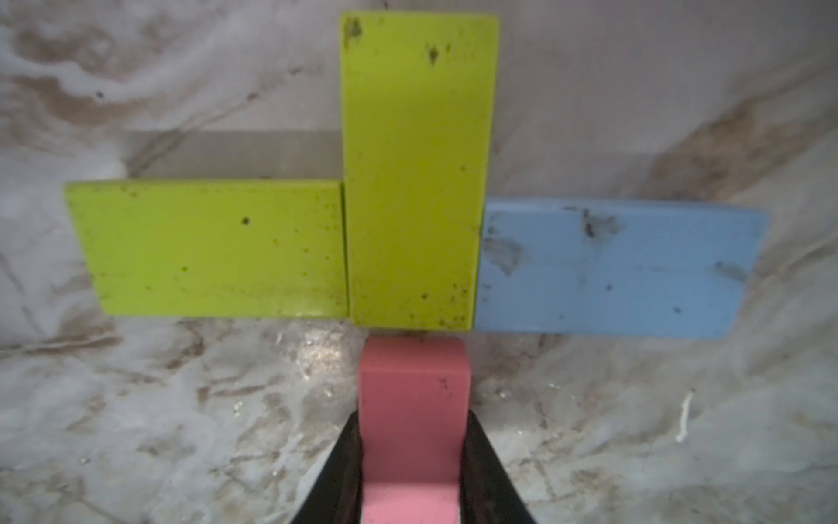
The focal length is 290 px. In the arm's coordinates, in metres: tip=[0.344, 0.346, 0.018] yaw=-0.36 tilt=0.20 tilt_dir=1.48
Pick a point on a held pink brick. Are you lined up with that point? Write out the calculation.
Held pink brick: pixel (413, 400)
Spot straight below the gripper: (415, 427)
Offset right in the image: about 0.000 m
Offset up in the image: about 0.022 m
Image right, in the arm's axes = (cos(yaw), sin(yaw)) = (cos(-0.36), sin(-0.36)) = (0.936, -0.352)
Image up, in the arm's axes = (-sin(yaw), cos(yaw)) = (0.352, 0.936)
Move = offset right * image right + offset up * image up = 0.000 * (0.936, -0.352) + 0.022 * (0.352, 0.936) = (0.008, 0.021) m
Goal = tip + move = (0.344, 0.346) + (0.008, 0.021) = (0.352, 0.367) m
Length of the move = sqrt(0.008^2 + 0.021^2) = 0.022 m
Lined up (within 0.02 m)? 0.022 >= 0.02, so no
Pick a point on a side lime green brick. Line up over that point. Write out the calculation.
Side lime green brick: pixel (213, 249)
Spot straight below the gripper: (415, 427)
Offset right in the image: about -0.045 m
Offset up in the image: about 0.058 m
Image right, in the arm's axes = (cos(yaw), sin(yaw)) = (cos(-0.36), sin(-0.36)) = (0.936, -0.352)
Image up, in the arm's axes = (-sin(yaw), cos(yaw)) = (0.352, 0.936)
Move = offset right * image right + offset up * image up = -0.045 * (0.936, -0.352) + 0.058 * (0.352, 0.936) = (-0.022, 0.070) m
Goal = tip + move = (0.344, 0.346) + (-0.022, 0.070) = (0.322, 0.416) m
Length of the move = sqrt((-0.022)^2 + 0.070^2) = 0.073 m
Lined up to begin with (within 0.02 m)? 0.073 >= 0.02, so no
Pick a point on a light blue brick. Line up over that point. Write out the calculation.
Light blue brick: pixel (616, 267)
Spot straight below the gripper: (415, 427)
Offset right in the image: about 0.044 m
Offset up in the image: about 0.055 m
Image right, in the arm's axes = (cos(yaw), sin(yaw)) = (cos(-0.36), sin(-0.36)) = (0.936, -0.352)
Image up, in the arm's axes = (-sin(yaw), cos(yaw)) = (0.352, 0.936)
Move = offset right * image right + offset up * image up = 0.044 * (0.936, -0.352) + 0.055 * (0.352, 0.936) = (0.061, 0.036) m
Goal = tip + move = (0.344, 0.346) + (0.061, 0.036) = (0.405, 0.382) m
Length of the move = sqrt(0.061^2 + 0.036^2) = 0.071 m
Lined up to begin with (within 0.02 m)? 0.071 >= 0.02, so no
